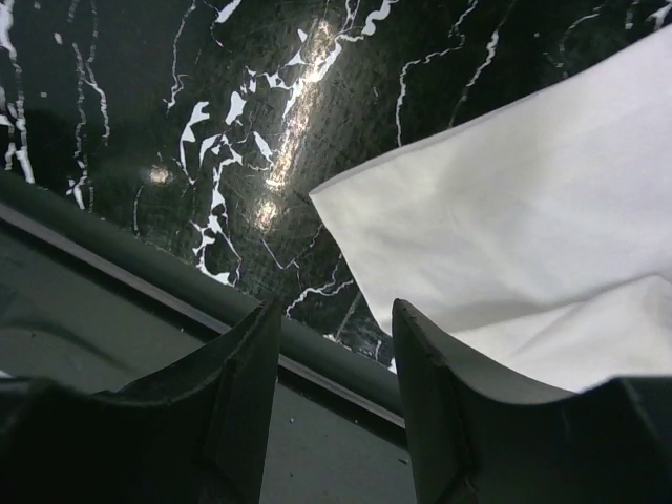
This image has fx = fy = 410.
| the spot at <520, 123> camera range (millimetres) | 150 |
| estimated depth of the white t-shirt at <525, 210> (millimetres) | 161 |
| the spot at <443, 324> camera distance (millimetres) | 189 |
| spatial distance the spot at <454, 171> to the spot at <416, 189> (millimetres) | 16 |
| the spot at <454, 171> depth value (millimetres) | 162 |
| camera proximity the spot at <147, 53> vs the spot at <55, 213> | spot at <147, 53> |
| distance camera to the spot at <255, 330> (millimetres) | 111 |
